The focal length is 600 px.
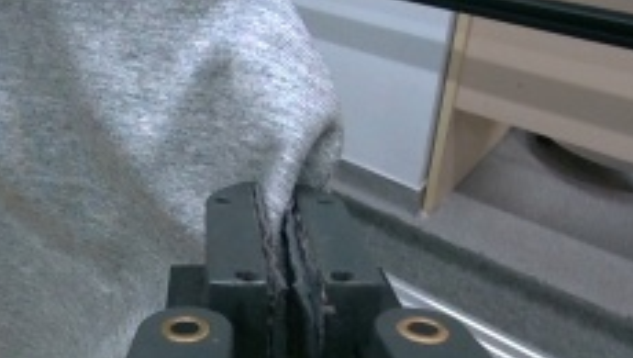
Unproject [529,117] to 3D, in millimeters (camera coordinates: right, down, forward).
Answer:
(460, -135, 1411)

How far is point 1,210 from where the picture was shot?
157 mm

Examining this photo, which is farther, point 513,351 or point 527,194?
point 527,194

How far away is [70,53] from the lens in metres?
0.133

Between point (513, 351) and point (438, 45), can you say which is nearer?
point (513, 351)

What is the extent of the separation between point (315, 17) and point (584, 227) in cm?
87.1

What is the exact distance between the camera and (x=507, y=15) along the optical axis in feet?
3.195

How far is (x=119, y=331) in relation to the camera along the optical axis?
14.9 cm

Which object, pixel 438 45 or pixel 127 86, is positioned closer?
pixel 127 86

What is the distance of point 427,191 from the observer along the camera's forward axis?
1629mm

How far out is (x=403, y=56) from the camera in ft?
4.851

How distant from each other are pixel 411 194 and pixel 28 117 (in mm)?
1540

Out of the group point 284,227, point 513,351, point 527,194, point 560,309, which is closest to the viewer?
point 284,227

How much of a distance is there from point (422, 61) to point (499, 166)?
1.798 ft

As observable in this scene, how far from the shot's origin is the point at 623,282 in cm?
148.1

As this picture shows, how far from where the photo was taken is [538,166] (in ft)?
6.122

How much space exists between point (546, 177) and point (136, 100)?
1.831 meters

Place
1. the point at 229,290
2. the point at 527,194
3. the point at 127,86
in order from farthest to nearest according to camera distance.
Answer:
the point at 527,194 → the point at 127,86 → the point at 229,290

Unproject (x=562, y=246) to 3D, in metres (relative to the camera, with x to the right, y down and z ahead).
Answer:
(0.595, 0.168, 1.580)

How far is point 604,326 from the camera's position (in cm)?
136.9

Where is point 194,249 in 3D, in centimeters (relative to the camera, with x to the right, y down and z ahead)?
(-2.5, 1.4, 11.7)

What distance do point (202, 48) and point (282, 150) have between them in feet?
0.093

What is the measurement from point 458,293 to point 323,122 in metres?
1.374
